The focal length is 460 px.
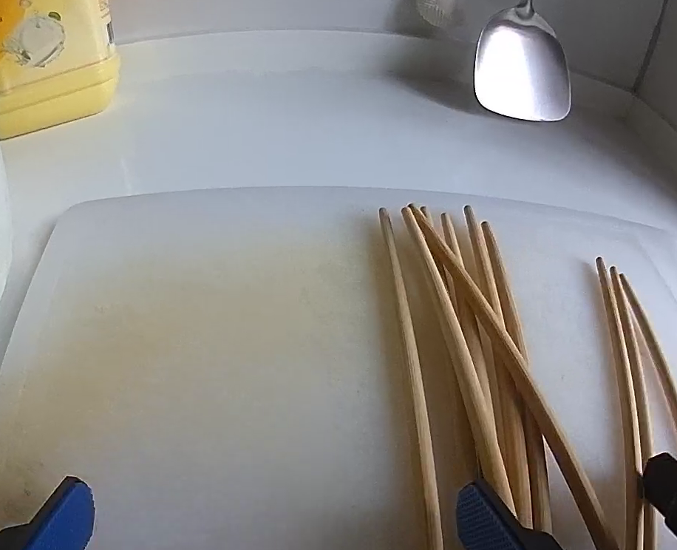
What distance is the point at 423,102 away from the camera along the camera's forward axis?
35.2 centimetres

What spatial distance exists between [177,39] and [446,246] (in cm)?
29.6

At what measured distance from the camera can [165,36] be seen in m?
0.33

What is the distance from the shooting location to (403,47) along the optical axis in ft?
1.24

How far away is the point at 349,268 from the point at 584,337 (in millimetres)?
109

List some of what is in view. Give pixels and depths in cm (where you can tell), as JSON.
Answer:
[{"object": "white cutting board", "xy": [201, 341], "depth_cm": 15.5}, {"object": "yellow detergent bottle", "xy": [17, 1]}, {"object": "metal spatula", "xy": [523, 53], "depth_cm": 32.0}]

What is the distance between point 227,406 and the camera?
0.457 ft

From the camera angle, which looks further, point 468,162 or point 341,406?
point 468,162

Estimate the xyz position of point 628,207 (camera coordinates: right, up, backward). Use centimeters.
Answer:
(22.5, 6.2, -29.8)

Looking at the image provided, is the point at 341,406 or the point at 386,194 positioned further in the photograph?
the point at 386,194

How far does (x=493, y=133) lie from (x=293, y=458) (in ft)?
0.97

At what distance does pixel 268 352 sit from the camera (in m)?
0.15

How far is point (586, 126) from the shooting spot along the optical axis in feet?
1.30

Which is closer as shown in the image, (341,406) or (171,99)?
(341,406)

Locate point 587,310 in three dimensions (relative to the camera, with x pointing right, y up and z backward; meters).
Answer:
(0.119, -0.012, -0.192)

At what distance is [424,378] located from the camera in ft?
0.51

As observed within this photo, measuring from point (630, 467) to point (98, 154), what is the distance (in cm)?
33.1

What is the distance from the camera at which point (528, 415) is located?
14.3cm
